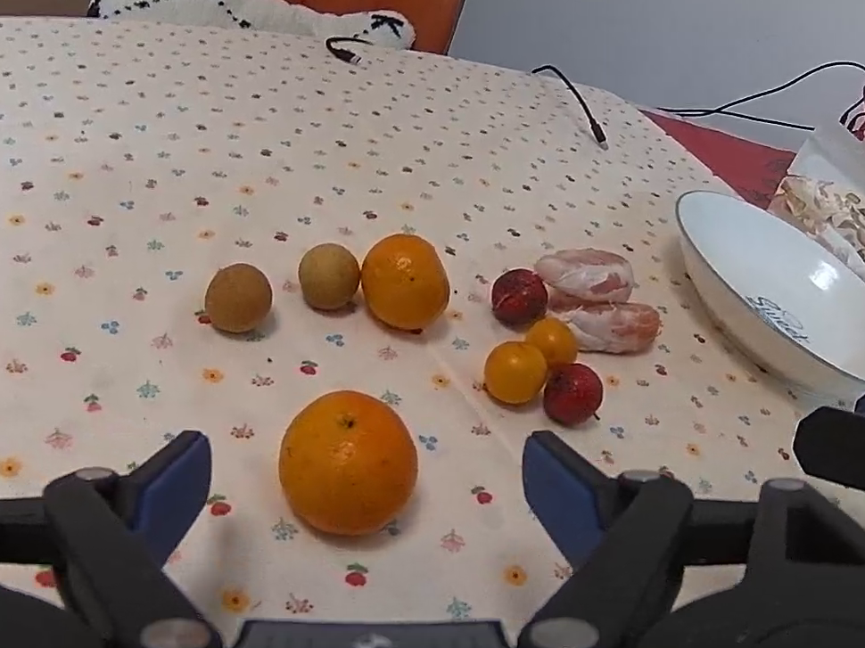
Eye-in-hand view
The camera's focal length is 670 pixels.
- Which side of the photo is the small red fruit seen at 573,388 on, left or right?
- Right
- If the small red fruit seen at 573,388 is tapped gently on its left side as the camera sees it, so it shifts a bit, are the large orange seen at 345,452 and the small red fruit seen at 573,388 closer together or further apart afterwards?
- Further apart
